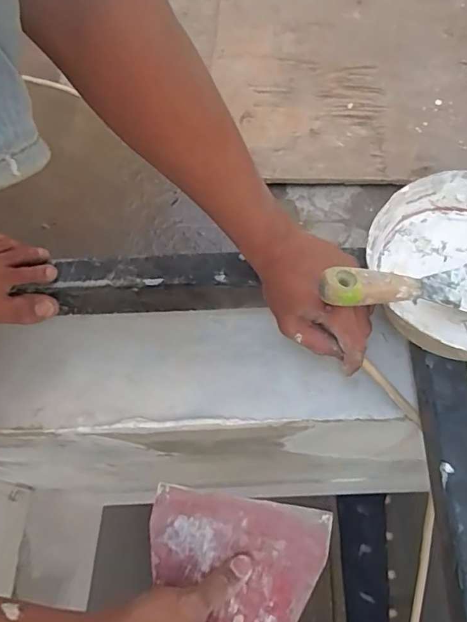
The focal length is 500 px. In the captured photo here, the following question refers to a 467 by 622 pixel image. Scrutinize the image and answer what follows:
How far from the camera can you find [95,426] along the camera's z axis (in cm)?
52.6

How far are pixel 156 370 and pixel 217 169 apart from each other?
25.0 cm

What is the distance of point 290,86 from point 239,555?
0.73 meters

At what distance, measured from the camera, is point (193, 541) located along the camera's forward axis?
505mm

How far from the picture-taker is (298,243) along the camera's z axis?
0.43 m

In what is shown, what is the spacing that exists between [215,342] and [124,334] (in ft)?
0.32

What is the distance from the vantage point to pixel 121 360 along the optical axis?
21.70 inches

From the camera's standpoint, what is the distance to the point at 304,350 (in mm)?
534

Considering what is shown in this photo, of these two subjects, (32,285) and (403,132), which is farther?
(403,132)

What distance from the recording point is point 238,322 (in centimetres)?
55.5

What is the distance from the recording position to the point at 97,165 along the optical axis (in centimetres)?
82.0

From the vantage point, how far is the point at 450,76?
0.83 metres

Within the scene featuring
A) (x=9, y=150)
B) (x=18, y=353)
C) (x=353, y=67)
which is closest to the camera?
(x=9, y=150)

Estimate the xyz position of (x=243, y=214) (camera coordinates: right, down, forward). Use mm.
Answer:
(11, -82, 400)

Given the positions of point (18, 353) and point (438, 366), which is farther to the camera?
point (18, 353)

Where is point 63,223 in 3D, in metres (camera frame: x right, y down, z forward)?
(-0.252, -0.144, 0.795)

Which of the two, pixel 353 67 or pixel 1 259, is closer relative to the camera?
pixel 1 259

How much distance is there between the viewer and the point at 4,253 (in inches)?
20.49

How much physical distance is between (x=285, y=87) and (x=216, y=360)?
55.5cm

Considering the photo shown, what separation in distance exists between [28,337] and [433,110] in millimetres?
705

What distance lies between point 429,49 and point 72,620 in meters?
0.97

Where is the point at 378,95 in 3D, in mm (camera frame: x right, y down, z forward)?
(258, -387, 818)

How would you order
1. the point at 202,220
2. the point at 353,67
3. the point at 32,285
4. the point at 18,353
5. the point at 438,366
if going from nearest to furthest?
the point at 438,366 < the point at 32,285 < the point at 18,353 < the point at 202,220 < the point at 353,67
